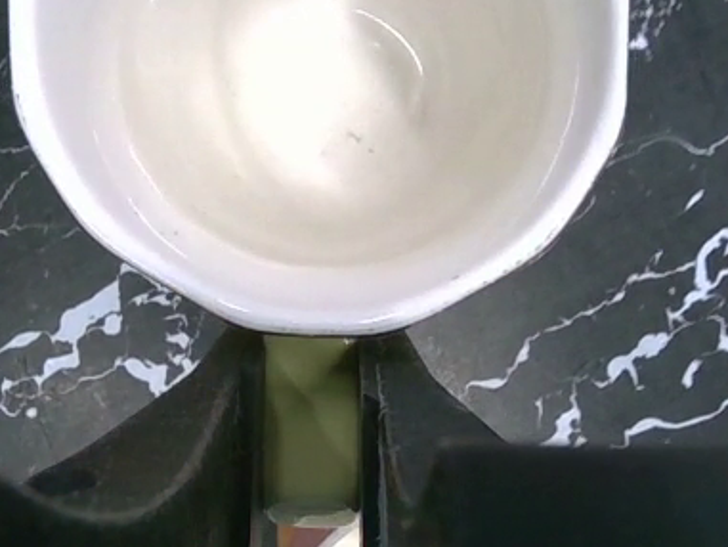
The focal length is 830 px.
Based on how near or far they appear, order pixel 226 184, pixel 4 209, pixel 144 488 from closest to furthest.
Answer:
pixel 144 488
pixel 226 184
pixel 4 209

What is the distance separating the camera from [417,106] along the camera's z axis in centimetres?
11.9

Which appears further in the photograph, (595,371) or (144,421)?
(595,371)

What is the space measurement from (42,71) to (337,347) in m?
0.056

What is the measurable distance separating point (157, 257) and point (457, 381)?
227 millimetres

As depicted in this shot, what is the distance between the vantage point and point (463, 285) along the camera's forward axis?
0.376ft

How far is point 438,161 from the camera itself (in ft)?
0.388

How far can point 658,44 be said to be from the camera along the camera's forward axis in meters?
0.331

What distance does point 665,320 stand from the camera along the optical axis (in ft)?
1.081

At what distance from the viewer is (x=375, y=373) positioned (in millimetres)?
111

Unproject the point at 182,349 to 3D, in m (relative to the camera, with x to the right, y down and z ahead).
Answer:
(-0.068, 0.028, 0.313)

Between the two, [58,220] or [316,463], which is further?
[58,220]

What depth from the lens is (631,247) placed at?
329 mm

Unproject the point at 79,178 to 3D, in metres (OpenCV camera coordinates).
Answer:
(-0.037, -0.012, 0.106)

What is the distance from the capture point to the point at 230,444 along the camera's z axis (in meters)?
0.086

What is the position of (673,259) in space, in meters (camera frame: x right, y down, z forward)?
(0.123, -0.006, 0.330)

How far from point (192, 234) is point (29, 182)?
0.733 ft

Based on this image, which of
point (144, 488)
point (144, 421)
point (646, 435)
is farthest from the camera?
point (646, 435)

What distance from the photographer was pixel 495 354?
0.323 metres

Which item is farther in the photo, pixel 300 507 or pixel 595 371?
pixel 595 371

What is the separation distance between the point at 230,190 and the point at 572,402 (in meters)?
0.240

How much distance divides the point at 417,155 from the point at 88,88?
0.046 meters

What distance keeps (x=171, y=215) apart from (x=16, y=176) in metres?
0.224
